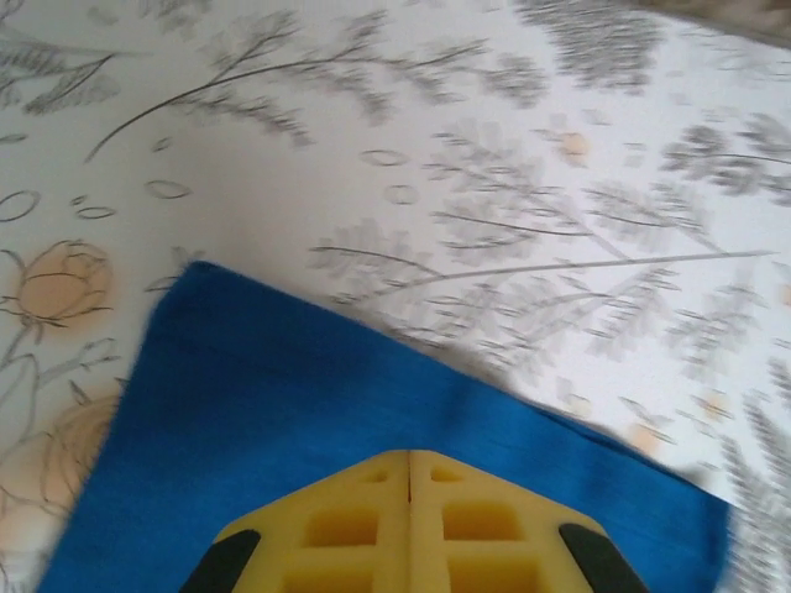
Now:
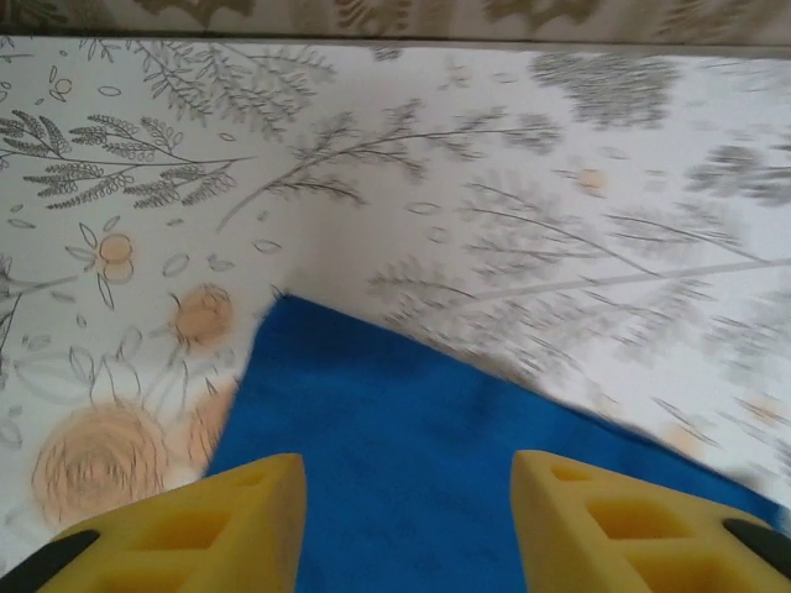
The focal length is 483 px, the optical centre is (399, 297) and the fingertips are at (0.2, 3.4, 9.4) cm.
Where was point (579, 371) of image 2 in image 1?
[551, 366]
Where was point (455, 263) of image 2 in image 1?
[420, 233]
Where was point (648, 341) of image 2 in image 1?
[618, 333]
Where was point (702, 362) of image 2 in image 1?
[665, 356]
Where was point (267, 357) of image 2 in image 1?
[167, 350]
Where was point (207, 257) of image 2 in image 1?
[69, 198]
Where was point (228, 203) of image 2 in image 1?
[104, 119]
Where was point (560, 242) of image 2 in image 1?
[538, 216]
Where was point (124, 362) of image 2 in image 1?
out of view
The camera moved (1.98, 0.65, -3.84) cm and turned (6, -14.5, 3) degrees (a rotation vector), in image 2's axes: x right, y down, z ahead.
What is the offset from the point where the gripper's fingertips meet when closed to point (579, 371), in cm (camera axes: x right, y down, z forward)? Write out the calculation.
Same point in image 1: (551, 366)
Lens distortion: small
Corrected for the turn = (551, 366) rotated by (-6, 14.5, -3) degrees = (711, 418)
Shift in x = 711 - 579 = 132 px
Pixels from centre = 711 - 399 = 312 px
Depth = (focal length × move right - pixels from centre × move ahead) / shift = (483 × 1.98 - 312 × (-3.84)) / 132 = (956.34 - (-1198.08)) / 132 = 2154.42 / 132 = 16.3 cm
Right of the camera = (x - centre x) × depth / focal length = (579 - 399) × 16.3 / 483 = 6.1 cm
Down from the camera = (y - centre y) × depth / focal length = (371 - 297) × 16.3 / 483 = 2.5 cm
From the fingertips = (right, down, depth) - fingertips = (6.1, 2.5, 16.3) - (0.2, 3.4, 9.4) = (5.9, -0.9, 6.9) cm
Is that point where the fingertips would close? no
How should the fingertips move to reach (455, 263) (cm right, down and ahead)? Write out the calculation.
Same point in image 1: (420, 233)
Lens distortion: small
Corrected for the turn = (420, 233) rotated by (-6, 14.5, -3) degrees = (544, 278)
Shift in x = 544 - 455 = 89 px
Pixels from centre = 544 - 399 = 145 px
Depth = (focal length × move right - pixels from centre × move ahead) / shift = (483 × 1.98 - 145 × (-3.84)) / 89 = (956.34 - (-556.8)) / 89 = 1513.14 / 89 = 17.0 cm
Right of the camera = (x - centre x) × depth / focal length = (455 - 399) × 17.0 / 483 = 2.0 cm
Down from the camera = (y - centre y) × depth / focal length = (263 - 297) × 17.0 / 483 = -1.2 cm
From the fingertips = (right, down, depth) - fingertips = (2.0, -1.2, 17.0) - (0.2, 3.4, 9.4) = (1.8, -4.6, 7.6) cm
Is that point where the fingertips would close? no
